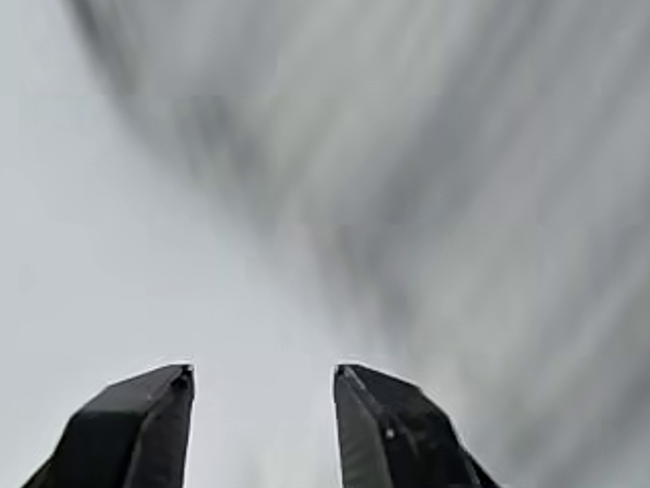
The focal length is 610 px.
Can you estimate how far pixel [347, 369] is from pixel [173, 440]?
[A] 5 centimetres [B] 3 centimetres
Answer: [B] 3 centimetres
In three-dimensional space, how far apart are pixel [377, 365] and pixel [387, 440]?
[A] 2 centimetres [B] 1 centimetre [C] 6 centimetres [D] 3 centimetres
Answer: [C] 6 centimetres
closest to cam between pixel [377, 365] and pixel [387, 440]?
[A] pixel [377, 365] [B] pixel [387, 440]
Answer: [B] pixel [387, 440]
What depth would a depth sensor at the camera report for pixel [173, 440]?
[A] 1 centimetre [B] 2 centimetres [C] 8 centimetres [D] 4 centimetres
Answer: [C] 8 centimetres
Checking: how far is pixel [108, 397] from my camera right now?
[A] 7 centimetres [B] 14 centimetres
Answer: [A] 7 centimetres
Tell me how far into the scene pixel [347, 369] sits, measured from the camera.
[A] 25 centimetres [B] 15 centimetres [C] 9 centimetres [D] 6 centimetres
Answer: [C] 9 centimetres
